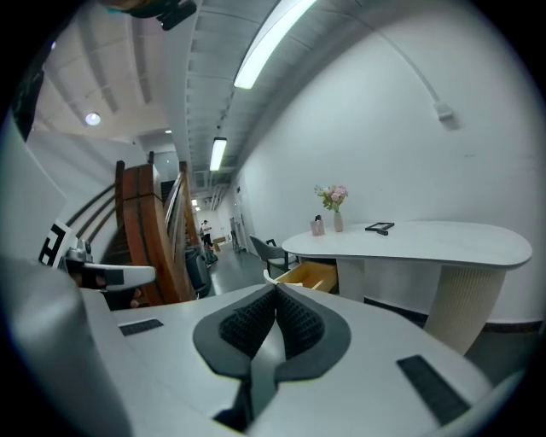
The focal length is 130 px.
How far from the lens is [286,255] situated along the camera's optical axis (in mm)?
1288

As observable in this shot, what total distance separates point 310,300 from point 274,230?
6.741ft

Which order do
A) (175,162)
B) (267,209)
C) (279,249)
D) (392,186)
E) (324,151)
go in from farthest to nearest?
(175,162) → (267,209) → (279,249) → (324,151) → (392,186)

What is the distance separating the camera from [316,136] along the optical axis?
1085mm

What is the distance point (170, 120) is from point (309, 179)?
6.307 ft

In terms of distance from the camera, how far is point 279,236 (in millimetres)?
2032

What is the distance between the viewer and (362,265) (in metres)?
0.626

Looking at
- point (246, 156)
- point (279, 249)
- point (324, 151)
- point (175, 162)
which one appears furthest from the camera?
point (175, 162)

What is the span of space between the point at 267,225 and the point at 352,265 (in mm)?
1828

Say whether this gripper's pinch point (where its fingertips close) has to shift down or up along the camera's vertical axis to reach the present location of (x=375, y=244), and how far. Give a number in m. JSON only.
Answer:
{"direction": "down", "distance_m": 0.055}

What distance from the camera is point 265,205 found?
2.231 meters

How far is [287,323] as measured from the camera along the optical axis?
87mm

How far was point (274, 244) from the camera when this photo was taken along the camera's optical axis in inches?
70.17

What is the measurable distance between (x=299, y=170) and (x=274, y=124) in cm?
87.2

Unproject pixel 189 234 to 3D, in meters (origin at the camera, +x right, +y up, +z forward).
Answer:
(-1.671, -0.300, 2.248)

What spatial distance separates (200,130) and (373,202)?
2667mm

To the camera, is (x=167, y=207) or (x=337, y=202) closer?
(x=337, y=202)

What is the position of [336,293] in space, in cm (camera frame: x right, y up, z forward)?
(33.5, -40.7, 61.2)

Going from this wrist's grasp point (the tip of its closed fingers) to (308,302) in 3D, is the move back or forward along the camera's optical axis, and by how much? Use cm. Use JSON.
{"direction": "back", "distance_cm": 3.0}

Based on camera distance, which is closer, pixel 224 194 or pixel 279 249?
pixel 279 249

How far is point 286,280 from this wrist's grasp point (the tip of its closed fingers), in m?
0.642

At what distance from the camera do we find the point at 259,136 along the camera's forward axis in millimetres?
1982

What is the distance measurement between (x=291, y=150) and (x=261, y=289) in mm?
1596

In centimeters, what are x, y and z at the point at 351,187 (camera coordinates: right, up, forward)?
(60.0, 25.1, 92.5)

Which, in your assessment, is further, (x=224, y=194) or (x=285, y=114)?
(x=224, y=194)

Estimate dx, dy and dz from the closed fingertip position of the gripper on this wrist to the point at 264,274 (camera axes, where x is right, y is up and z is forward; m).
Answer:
(-0.043, -0.213, 0.484)

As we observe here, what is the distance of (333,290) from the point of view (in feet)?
1.957
